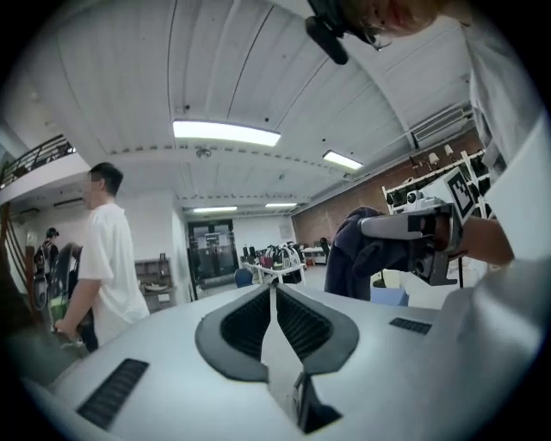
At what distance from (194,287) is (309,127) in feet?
12.945

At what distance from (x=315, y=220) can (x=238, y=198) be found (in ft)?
10.244

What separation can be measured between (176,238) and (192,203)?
114.4cm

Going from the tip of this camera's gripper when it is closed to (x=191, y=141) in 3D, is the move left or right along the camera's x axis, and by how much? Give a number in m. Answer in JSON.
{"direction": "left", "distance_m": 1.209}

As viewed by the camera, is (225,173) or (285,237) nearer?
(225,173)

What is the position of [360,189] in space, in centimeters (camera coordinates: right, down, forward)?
(272.6, -99.4, 351.3)

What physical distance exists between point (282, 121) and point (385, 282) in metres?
3.140

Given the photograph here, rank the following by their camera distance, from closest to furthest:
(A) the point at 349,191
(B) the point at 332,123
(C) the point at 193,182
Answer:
(B) the point at 332,123 < (C) the point at 193,182 < (A) the point at 349,191

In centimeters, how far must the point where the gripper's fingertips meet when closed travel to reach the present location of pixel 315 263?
574.8

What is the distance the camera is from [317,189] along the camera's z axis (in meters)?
4.624

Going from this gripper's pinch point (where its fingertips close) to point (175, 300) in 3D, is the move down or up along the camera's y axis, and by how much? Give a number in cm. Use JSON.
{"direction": "down", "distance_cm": 150.3}

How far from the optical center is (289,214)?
5.662 m

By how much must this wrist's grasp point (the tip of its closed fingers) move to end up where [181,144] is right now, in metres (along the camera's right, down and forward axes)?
(-1.375, -1.210, 1.436)

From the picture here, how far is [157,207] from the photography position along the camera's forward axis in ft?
7.488

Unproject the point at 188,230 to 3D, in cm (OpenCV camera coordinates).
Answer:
(-321.6, 36.2, 451.2)

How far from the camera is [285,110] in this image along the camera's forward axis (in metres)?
1.399

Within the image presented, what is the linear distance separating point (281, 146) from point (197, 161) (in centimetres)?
144.9

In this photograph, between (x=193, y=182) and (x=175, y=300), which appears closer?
(x=175, y=300)

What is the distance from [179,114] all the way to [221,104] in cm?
53.2

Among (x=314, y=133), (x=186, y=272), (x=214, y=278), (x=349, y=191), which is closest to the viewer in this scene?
(x=314, y=133)

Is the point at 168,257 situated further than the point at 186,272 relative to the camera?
No

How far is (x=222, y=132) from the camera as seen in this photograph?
115.4 centimetres

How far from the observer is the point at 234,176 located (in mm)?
2824

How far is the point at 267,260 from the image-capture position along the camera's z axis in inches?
101.84

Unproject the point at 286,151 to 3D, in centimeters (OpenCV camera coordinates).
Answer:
(26.1, -131.0, 224.6)

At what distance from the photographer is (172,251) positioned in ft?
7.430

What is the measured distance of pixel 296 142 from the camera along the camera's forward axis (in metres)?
2.057
